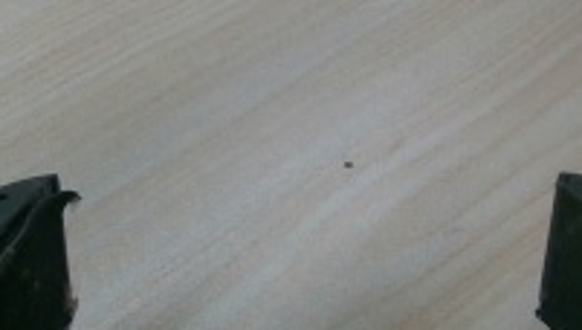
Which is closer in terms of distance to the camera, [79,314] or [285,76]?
[79,314]

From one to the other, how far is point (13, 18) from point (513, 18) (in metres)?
0.131

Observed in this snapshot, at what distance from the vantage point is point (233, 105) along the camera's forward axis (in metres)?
0.150

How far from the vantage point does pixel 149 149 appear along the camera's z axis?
0.468ft

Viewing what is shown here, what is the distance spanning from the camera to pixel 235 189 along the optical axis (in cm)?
14.0

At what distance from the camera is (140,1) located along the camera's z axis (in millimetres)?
163

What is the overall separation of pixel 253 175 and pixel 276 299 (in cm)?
2.9

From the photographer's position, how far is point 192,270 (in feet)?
0.428

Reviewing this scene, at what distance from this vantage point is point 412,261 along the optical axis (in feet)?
0.445

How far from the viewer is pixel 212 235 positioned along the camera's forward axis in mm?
134

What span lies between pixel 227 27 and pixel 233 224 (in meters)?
0.054

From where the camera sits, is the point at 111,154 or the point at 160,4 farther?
the point at 160,4

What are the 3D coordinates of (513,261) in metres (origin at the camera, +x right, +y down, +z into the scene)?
(0.048, 0.021, 0.138)

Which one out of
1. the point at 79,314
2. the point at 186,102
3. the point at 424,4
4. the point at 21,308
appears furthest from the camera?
the point at 424,4

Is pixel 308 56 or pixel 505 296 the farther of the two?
pixel 308 56

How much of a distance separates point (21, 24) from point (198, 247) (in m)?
0.076

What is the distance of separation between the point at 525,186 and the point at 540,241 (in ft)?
0.044

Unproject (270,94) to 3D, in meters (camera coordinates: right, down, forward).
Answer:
(-0.005, -0.017, 0.153)

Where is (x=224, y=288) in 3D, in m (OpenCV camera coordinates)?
(-0.014, 0.025, 0.129)

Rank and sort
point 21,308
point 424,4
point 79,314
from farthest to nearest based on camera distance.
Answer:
1. point 424,4
2. point 79,314
3. point 21,308

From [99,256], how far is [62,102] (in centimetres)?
4.0

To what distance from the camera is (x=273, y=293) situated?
13.0 centimetres

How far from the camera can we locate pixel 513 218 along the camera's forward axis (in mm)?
143
